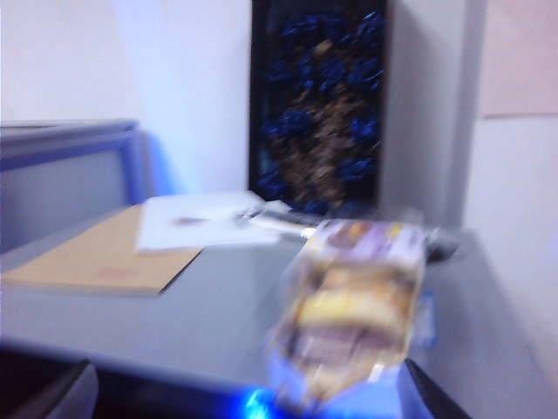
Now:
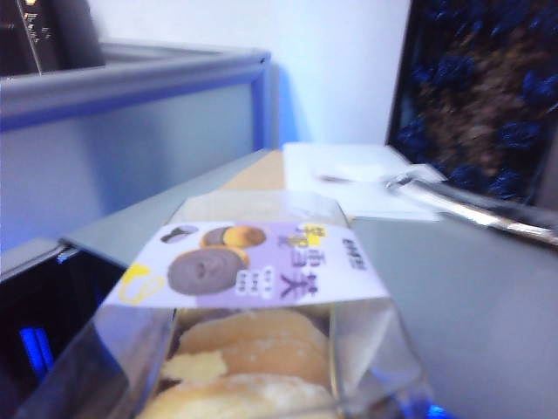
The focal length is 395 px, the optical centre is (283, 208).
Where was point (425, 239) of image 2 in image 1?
[265, 256]
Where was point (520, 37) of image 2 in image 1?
[344, 91]
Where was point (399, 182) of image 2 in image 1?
[250, 215]
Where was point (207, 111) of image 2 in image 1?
[70, 178]
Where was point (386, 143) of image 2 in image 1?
[247, 189]
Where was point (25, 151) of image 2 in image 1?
out of view
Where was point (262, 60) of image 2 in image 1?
[129, 128]
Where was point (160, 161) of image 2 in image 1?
[16, 232]
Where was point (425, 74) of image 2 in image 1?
[272, 127]
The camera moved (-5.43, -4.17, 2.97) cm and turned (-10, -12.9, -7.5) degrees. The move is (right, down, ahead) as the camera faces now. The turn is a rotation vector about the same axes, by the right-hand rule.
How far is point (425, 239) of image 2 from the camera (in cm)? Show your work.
Same point in image 1: (265, 256)
Lens distortion: small
Corrected for the turn = (265, 256) rotated by (10, 12.9, 7.5) degrees = (353, 190)
Disparity in x = 353 − 425 = -72 px
Pixels from centre = 353 − 283 = 70 px
Depth = (focal length × move right − pixels from centre × move ahead) / disparity = (395 × (-5.43) − 70 × 2.97) / (-72) = (-2144.85 − 207.9) / (-72) = -2352.75 / (-72) = 32.7 cm
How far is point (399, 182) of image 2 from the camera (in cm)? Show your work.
Same point in image 1: (250, 215)
Lens distortion: small
Corrected for the turn = (250, 215) rotated by (10, 12.9, 7.5) degrees = (343, 147)
Disparity in x = 343 − 399 = -56 px
Pixels from centre = 343 − 283 = 60 px
Depth = (focal length × move right − pixels from centre × move ahead) / disparity = (395 × (-5.43) − 60 × 2.97) / (-56) = (-2144.85 − 178.2) / (-56) = -2323.05 / (-56) = 41.5 cm
